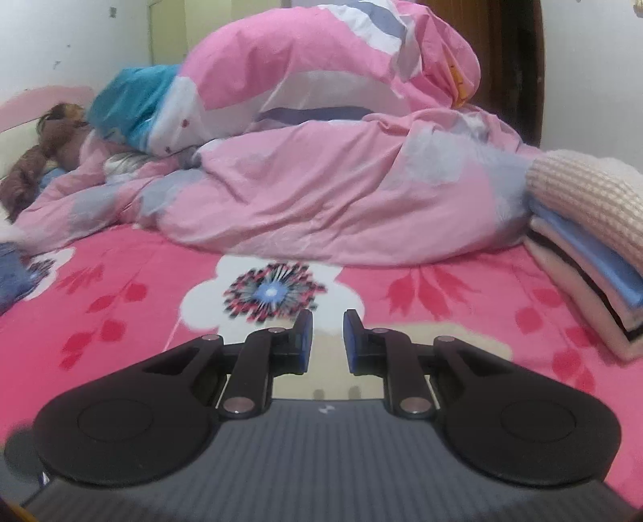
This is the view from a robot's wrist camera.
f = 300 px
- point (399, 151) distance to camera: 45.8 centimetres
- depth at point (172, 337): 33.0 centimetres
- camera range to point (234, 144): 58.8 centimetres
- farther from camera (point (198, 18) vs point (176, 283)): point (198, 18)
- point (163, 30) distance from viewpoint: 155.4 centimetres
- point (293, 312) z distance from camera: 36.2 centimetres
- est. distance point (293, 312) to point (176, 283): 20.6 centimetres
